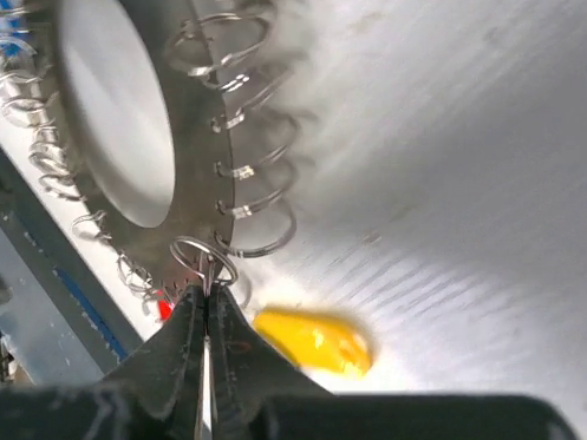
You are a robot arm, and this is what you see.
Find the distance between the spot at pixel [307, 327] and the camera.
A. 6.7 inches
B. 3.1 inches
A

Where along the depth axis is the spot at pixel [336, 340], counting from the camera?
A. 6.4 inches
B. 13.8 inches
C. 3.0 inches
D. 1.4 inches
A

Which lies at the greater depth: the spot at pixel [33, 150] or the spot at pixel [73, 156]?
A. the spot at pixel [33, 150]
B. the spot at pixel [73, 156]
A

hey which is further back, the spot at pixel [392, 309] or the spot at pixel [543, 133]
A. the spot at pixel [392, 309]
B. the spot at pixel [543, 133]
A

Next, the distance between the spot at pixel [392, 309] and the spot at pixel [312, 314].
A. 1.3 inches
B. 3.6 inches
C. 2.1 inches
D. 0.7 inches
A

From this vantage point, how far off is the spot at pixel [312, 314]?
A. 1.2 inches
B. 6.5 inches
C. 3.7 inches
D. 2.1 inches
B

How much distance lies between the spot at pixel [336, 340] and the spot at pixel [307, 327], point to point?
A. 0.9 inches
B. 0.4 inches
B

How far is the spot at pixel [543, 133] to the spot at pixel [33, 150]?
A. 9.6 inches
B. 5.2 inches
A

